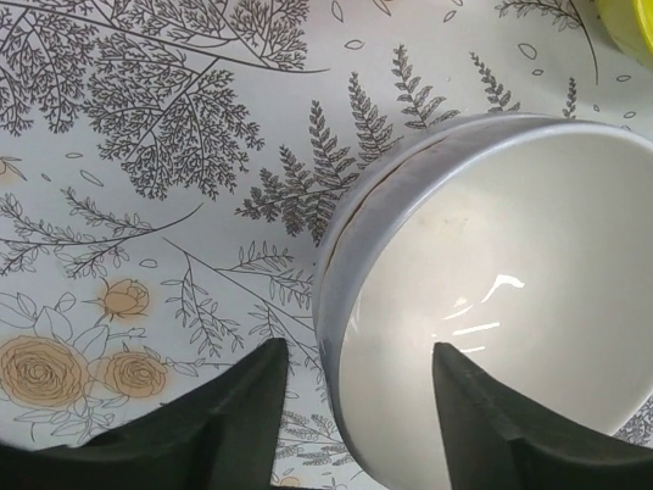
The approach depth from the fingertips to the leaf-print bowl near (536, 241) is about 4.1 centimeters.
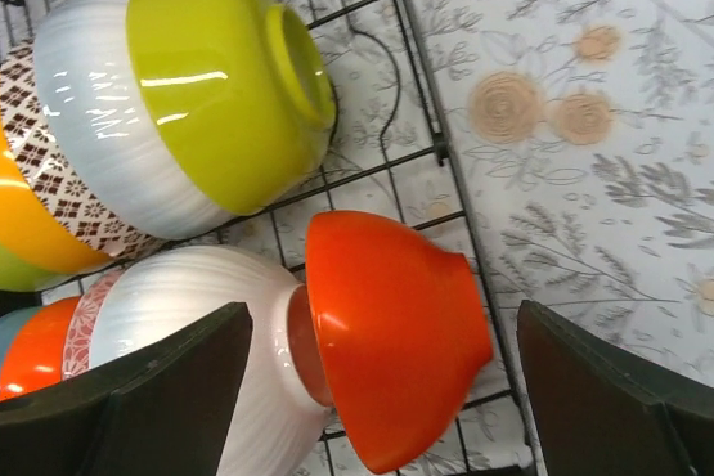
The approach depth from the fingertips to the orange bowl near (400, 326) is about 0.8 centimeters.
